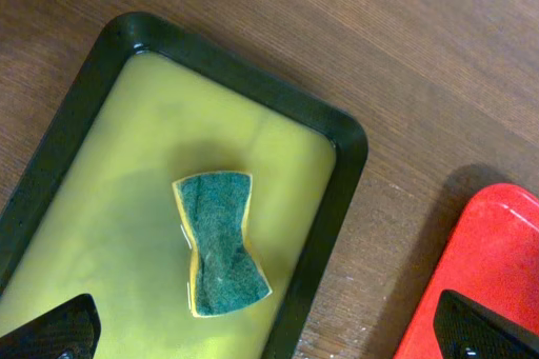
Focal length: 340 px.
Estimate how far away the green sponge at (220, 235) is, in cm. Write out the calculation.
Physical size ≈ 8.9 cm
Edges: (210, 173), (233, 310)
Size in pixels = √((233 - 210)² + (310 - 173)²) = 139 px
Distance = focal length · physical size / size in pixels = 340 · 8.9 / 139 = 21.8 cm
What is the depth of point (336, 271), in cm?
26.9
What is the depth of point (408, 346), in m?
0.275
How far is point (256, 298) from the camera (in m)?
0.225
